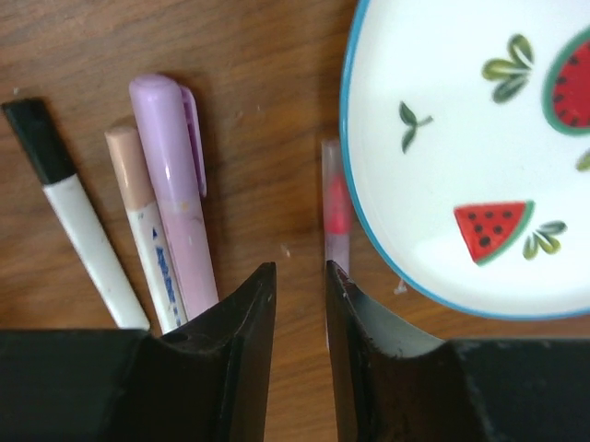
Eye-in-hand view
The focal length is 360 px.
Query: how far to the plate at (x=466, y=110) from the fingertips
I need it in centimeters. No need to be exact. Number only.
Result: 9
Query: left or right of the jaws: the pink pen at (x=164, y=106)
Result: left
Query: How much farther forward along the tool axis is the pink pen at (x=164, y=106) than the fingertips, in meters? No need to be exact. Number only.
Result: 0.02
